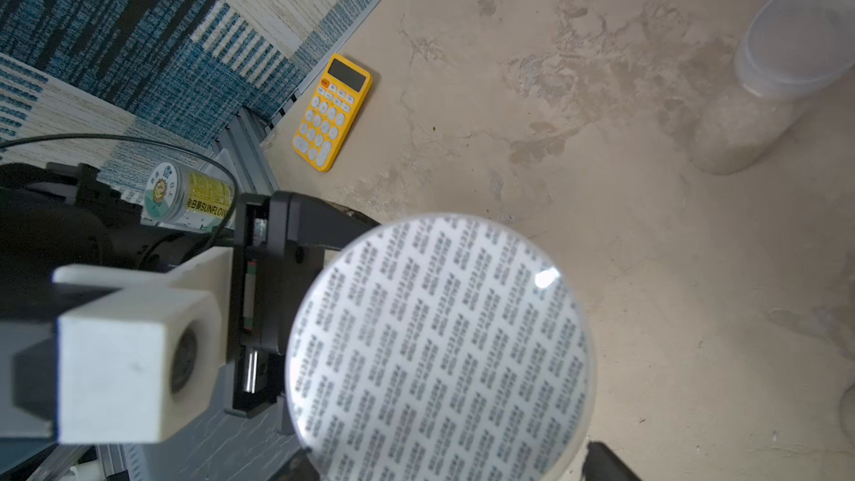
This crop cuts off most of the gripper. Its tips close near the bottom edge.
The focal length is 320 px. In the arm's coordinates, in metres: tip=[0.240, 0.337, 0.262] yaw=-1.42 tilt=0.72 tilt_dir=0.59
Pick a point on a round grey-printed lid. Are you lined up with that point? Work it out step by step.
Round grey-printed lid: at (441, 381)
Going straight down, the gripper lands at: (455, 468)
Offset right in the image ≈ 0.001 m
Offset up in the image ≈ 0.024 m
Image right, in the arm's axes = (cos(yaw), sin(yaw)) = (cos(-1.42), sin(-1.42)) = (0.150, -0.989)
Image up, in the arm's axes = (-sin(yaw), cos(yaw)) = (0.989, 0.150)
Move = offset right × image right + offset up × image up = 0.001 × (0.150, -0.989) + 0.024 × (0.989, 0.150) = (0.024, 0.003) m
Target = tip + move = (0.240, 0.337) + (0.024, 0.003) = (0.264, 0.340) m
Distance to move = √(0.024² + 0.003²) = 0.024 m
Lined up (within 0.02 m)? 0.024 ≥ 0.02, so no
